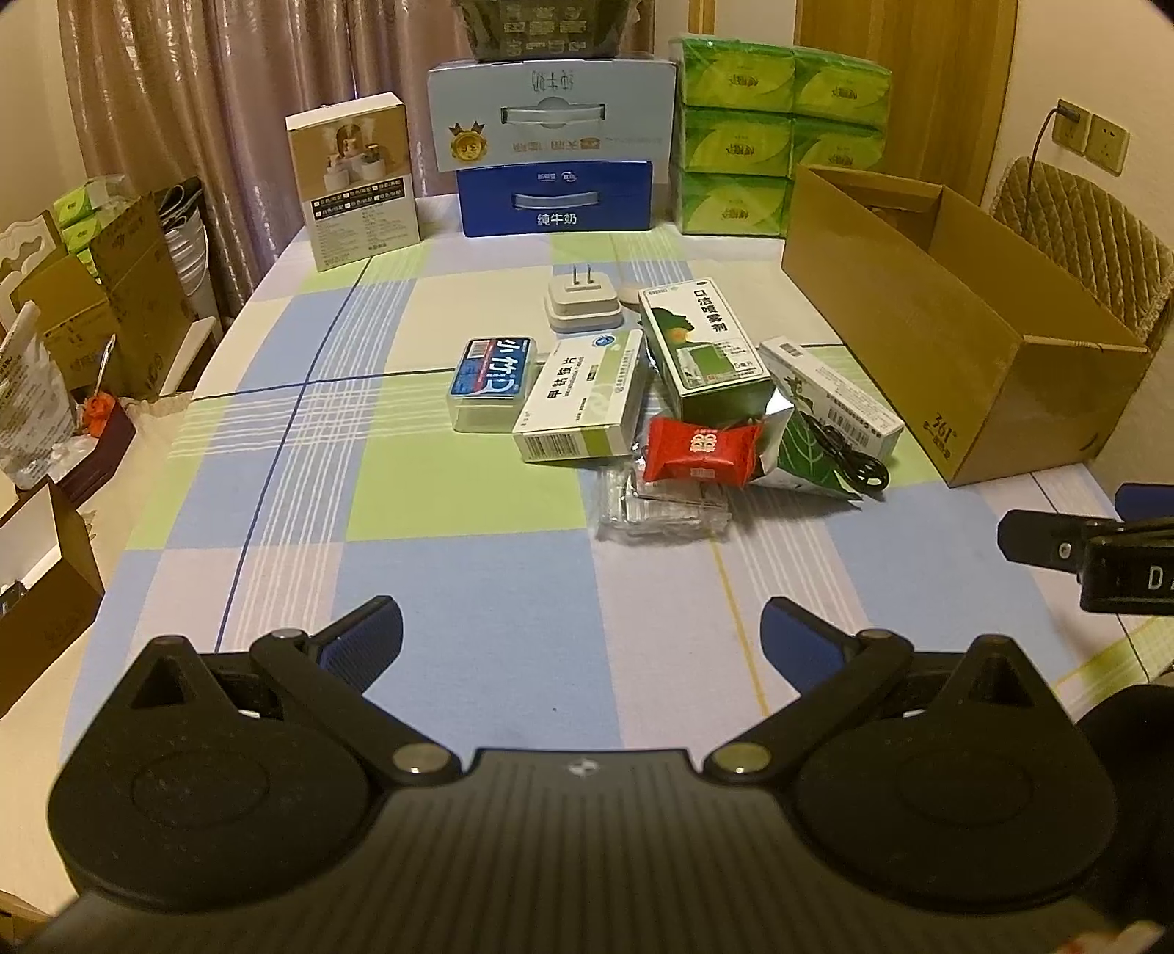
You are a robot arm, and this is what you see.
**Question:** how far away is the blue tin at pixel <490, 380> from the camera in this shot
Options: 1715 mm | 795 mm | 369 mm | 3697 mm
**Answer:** 369 mm

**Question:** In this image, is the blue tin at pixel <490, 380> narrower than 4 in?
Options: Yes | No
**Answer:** Yes

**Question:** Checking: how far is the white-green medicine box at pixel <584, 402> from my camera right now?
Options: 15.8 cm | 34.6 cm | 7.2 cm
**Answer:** 34.6 cm

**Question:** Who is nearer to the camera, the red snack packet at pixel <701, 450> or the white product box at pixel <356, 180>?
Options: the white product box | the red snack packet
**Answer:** the red snack packet

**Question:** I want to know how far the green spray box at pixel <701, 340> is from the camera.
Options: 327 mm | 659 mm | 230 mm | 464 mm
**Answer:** 327 mm

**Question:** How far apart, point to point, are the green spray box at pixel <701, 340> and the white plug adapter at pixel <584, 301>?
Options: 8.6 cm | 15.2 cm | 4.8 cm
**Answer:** 15.2 cm

